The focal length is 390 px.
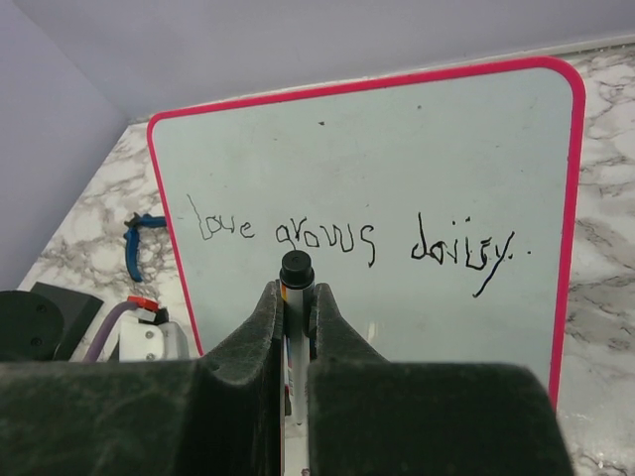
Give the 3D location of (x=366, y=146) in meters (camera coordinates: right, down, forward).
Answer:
(0.032, -0.066, 0.273)

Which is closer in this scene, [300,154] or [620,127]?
[300,154]

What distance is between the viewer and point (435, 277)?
282 millimetres

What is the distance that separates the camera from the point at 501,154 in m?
0.23

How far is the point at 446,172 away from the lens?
0.25m

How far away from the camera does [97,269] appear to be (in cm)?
65.5

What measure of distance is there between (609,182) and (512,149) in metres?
0.27

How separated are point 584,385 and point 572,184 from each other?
0.20 metres

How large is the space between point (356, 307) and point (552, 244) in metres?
0.15

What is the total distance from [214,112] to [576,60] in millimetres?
499

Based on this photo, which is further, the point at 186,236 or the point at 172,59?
the point at 172,59

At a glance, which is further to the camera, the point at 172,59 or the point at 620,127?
the point at 172,59

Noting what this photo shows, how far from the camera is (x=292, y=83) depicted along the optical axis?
743 mm

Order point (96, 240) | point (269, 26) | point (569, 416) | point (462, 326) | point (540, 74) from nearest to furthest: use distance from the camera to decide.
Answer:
point (540, 74), point (462, 326), point (569, 416), point (269, 26), point (96, 240)

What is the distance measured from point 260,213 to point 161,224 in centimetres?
37.8

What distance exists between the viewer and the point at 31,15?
0.75 meters

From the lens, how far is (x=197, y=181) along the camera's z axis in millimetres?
356

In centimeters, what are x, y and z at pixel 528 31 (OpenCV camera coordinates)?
(29.8, -30.1, 55.1)

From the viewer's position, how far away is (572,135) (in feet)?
0.70

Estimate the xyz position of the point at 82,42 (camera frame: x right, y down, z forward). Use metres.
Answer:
(-0.484, -0.405, 0.781)

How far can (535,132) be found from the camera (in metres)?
0.22

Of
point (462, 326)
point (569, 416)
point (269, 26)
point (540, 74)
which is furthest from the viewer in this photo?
point (269, 26)

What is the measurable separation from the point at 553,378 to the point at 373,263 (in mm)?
148
